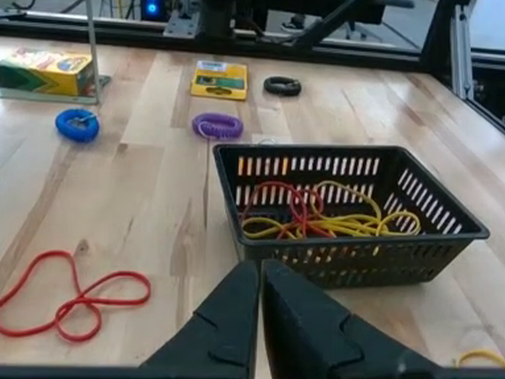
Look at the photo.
breadth of the black slotted basket	15.7 centimeters
dist the small yellow box at [42, 71] to the purple coil at [219, 126]	22.1 centimeters
